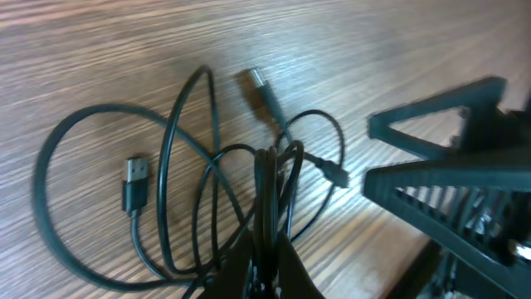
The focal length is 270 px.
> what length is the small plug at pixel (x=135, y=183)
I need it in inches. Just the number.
1.2
